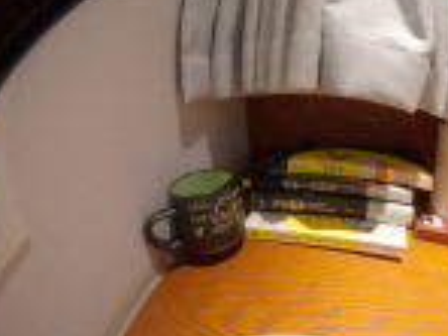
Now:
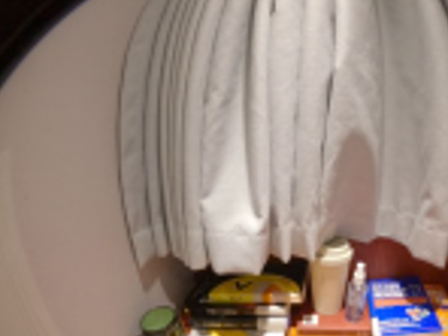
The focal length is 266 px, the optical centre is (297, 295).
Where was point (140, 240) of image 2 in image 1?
[193, 67]
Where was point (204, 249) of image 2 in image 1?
[318, 63]
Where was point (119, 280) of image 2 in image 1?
[146, 112]
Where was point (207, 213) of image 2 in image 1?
[334, 17]
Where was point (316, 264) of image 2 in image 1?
out of view
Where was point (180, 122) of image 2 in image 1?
out of view
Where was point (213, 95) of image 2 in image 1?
out of view
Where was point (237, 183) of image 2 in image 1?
[383, 3]
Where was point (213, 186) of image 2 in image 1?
out of view
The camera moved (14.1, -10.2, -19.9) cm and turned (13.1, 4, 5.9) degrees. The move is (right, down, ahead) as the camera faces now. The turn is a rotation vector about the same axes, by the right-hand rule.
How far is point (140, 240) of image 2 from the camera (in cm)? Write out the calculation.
Match in image 1: (193, 67)
Lens distortion: too large to triangulate
Depth ≈ 45.1 cm
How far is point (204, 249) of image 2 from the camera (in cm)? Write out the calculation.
Match in image 1: (318, 63)
Lens distortion: too large to triangulate
Depth ≈ 42.2 cm
